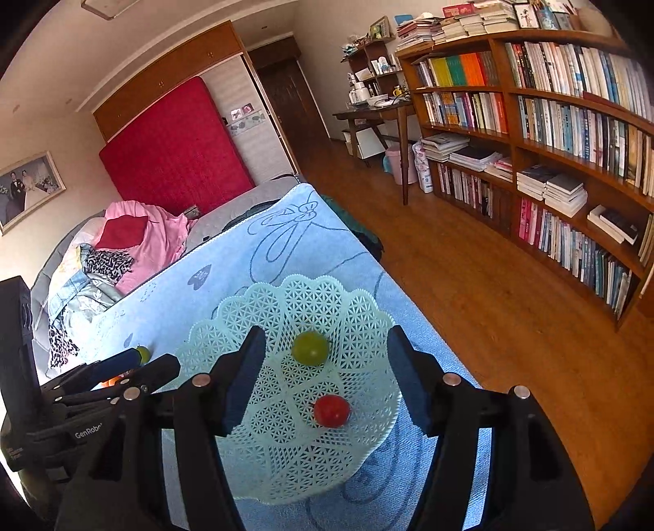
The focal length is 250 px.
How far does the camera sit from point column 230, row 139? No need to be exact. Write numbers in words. one hundred six inches
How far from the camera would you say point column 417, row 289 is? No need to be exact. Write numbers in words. forty-seven inches
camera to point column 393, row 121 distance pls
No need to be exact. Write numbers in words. eighty-eight inches
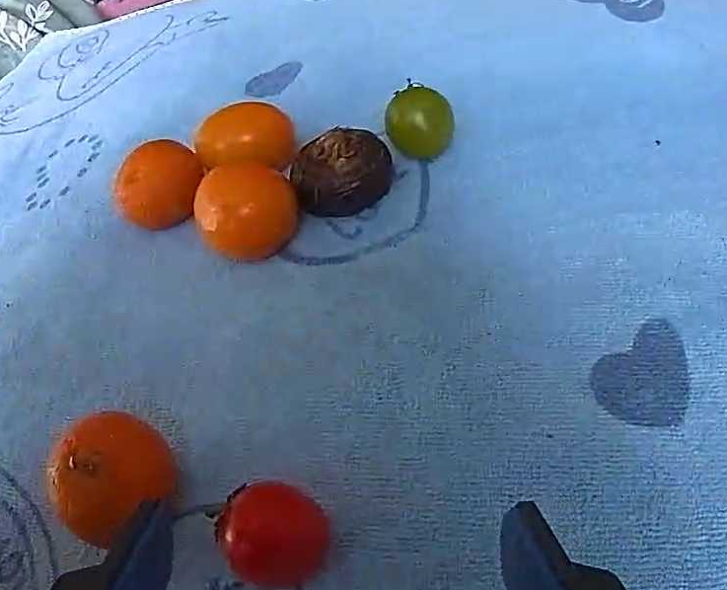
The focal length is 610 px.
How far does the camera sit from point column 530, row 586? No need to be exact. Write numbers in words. four inches
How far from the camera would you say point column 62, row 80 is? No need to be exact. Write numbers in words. sixteen inches
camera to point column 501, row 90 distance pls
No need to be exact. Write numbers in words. eleven inches
